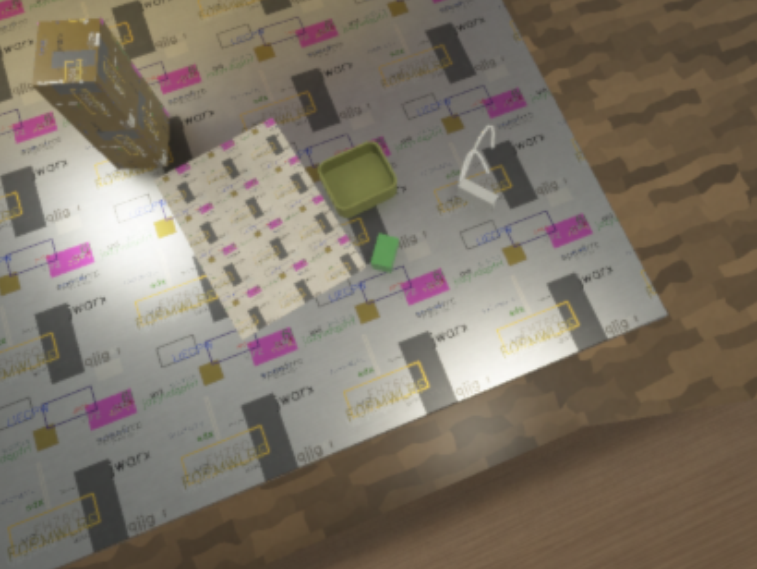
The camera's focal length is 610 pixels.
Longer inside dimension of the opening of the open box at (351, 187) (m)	0.095
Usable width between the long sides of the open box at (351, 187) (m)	0.080
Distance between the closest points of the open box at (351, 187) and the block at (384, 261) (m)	0.054
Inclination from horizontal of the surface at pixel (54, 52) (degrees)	0
